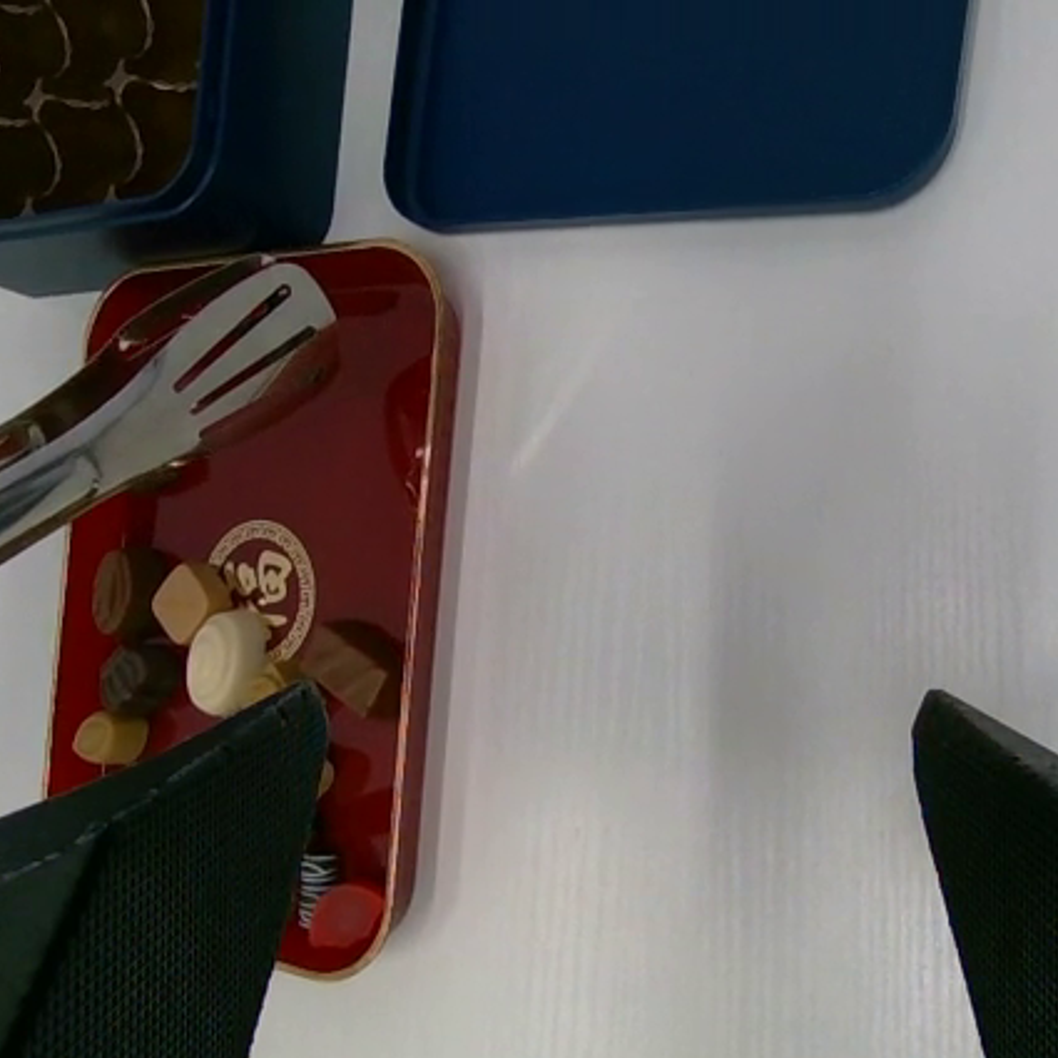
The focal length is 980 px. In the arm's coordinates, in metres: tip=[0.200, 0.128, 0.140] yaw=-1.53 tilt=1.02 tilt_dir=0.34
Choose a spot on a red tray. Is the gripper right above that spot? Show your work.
Red tray: pixel (339, 486)
Going straight down, the gripper lands at: (831, 697)
Gap right in the picture ≈ -0.169 m
Gap up in the picture ≈ 0.069 m
Picture right, in the arm's axes = (cos(yaw), sin(yaw)) = (cos(-1.53), sin(-1.53)) = (0.041, -0.999)
Picture up, in the arm's axes = (-sin(yaw), cos(yaw)) = (0.999, 0.041)
Move = gap right · picture right + gap up · picture up = -0.169 · (0.041, -0.999) + 0.069 · (0.999, 0.041) = (0.062, 0.172) m
Target = tip + move = (0.200, 0.128) + (0.062, 0.172) = (0.262, 0.300) m
Distance to move = √(0.062² + 0.172²) = 0.183 m
Lined up (within 0.02 m)? 0.183 ≥ 0.02, so no
